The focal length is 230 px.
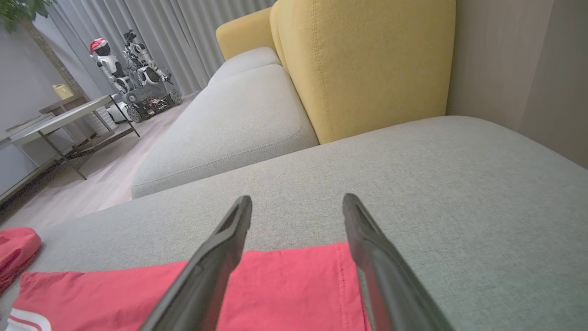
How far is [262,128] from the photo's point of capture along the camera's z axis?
25.20 inches

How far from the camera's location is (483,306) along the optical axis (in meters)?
0.172

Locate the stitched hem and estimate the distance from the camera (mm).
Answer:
(350, 295), 190 mm

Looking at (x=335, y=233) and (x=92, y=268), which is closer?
(x=335, y=233)

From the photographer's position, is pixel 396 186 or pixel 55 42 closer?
pixel 396 186

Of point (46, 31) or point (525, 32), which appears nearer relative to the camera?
point (525, 32)

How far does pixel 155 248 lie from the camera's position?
1.034 ft

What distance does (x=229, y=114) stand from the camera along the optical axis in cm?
77.6

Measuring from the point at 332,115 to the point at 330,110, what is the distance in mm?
11

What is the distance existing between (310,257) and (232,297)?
8.6 cm

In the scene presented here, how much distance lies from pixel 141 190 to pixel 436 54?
0.791 meters

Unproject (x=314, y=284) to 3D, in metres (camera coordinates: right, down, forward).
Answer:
(0.019, 0.092, 0.207)

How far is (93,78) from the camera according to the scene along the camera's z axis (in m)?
3.158

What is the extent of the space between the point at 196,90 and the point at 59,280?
3.777 meters

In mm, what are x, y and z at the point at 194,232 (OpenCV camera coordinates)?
(-141, 68, 318)

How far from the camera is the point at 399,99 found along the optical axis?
0.497m

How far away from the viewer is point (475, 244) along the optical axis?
20.9 centimetres

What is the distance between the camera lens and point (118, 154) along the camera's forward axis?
6.749 ft
